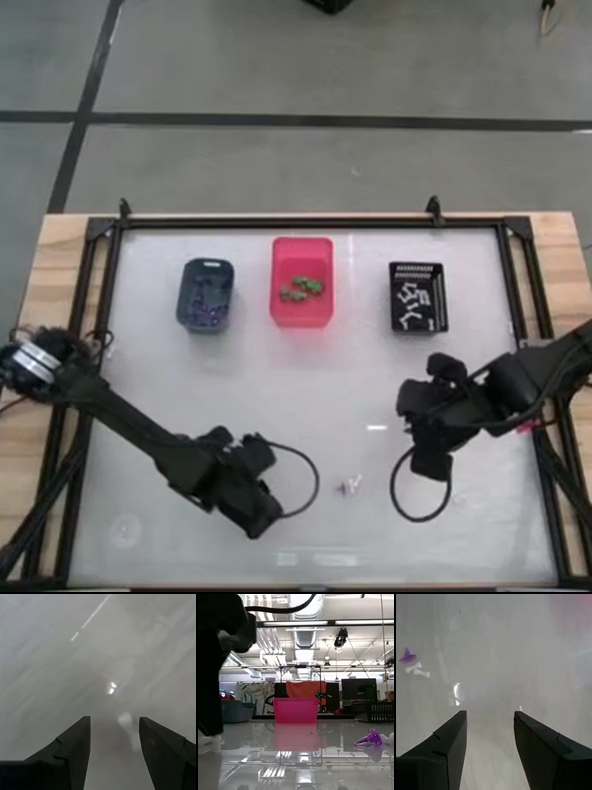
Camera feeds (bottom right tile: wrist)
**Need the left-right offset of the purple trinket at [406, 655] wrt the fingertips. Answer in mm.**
117 millimeters left

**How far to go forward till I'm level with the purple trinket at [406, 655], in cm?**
17.0 centimeters

